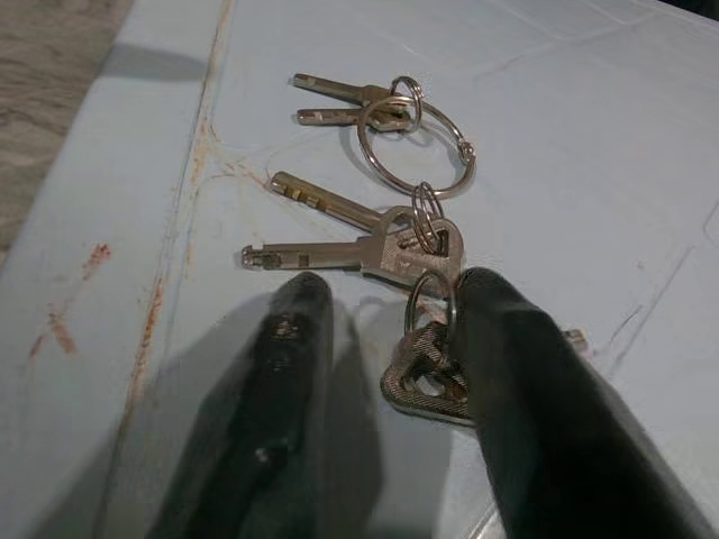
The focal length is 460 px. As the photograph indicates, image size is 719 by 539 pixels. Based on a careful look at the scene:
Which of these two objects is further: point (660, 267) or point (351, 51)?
point (351, 51)

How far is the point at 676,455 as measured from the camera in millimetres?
112

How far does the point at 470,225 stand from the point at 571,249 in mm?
37

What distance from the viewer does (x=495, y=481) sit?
0.078 metres

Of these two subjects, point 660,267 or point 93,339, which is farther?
point 660,267

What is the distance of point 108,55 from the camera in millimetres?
162

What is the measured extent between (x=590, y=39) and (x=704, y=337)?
21.5 cm

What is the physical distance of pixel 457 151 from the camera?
17.4 cm

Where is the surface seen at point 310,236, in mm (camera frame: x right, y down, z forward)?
(-14, -8, 132)

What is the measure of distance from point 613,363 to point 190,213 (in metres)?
0.125

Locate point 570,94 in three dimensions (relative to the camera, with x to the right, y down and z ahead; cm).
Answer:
(10.4, -8.3, 22.3)

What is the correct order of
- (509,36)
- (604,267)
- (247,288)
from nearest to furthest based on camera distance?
(247,288), (604,267), (509,36)

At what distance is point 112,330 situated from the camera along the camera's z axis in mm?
99

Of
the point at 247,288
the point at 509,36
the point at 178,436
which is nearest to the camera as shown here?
the point at 178,436

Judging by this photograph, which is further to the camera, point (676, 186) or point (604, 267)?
point (676, 186)

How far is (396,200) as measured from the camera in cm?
15.0

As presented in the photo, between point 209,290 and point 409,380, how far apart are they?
5.3cm

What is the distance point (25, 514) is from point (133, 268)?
0.175 feet

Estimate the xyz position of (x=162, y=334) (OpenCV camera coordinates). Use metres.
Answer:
(-0.044, 0.016, 0.101)

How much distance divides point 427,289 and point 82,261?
8.6cm

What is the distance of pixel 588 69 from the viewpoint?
0.248m

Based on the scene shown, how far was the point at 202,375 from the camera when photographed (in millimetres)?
97

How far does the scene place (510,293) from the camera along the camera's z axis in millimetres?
91
